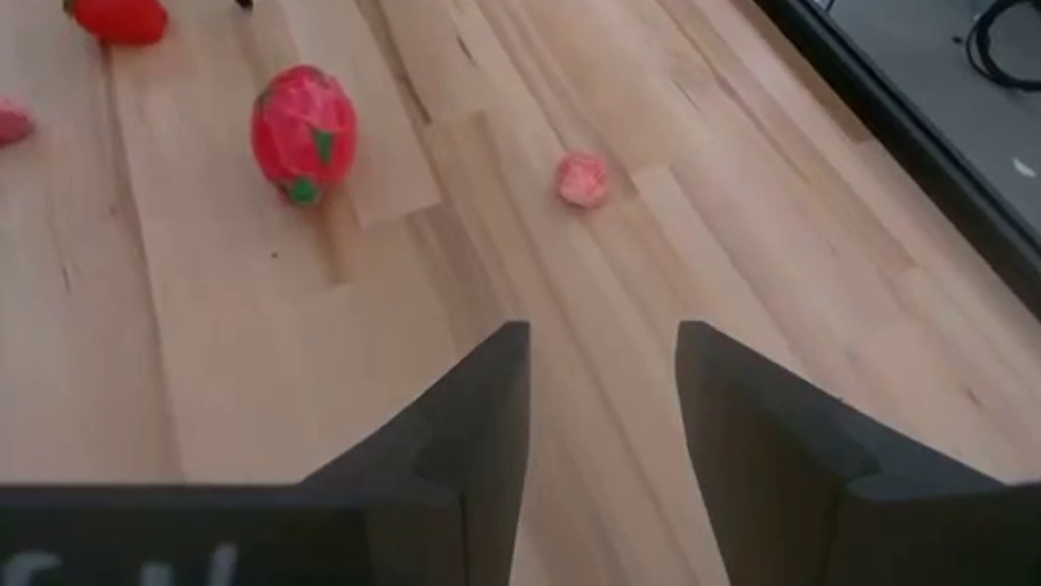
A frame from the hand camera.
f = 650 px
Measured horizontally, which side edge of the photo is a shorter distance from the strawberry at column 114, row 8: left or right? Format: JSON
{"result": "left"}
Turn the picture a quarter turn counterclockwise: would the strawberry at column 114, row 8 be above or below the large red fruit at column 306, row 118? Format: JSON
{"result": "below"}
